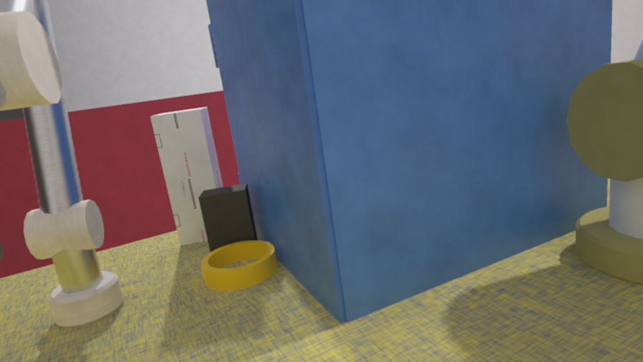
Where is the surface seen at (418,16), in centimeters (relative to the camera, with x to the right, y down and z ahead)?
(8.6, -14.6, 36.7)

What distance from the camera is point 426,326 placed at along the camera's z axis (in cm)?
36.5

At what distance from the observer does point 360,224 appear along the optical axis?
14.80 inches

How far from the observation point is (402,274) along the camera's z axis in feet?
1.331

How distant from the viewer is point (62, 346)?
416 mm

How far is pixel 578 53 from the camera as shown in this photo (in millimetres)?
463

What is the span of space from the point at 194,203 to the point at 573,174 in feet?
1.717

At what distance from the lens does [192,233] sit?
2.145ft

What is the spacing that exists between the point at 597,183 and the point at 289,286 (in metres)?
0.402

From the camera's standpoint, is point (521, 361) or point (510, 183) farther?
point (510, 183)

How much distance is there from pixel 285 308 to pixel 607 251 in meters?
0.320

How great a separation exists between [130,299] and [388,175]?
0.348 metres

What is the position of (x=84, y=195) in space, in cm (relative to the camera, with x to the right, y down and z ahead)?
(-55.2, 3.3, 95.9)

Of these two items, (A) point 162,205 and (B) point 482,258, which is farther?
(A) point 162,205

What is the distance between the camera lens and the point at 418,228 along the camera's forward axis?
40.5 cm

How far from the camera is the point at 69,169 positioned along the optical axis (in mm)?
453

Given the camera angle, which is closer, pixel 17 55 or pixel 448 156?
pixel 17 55
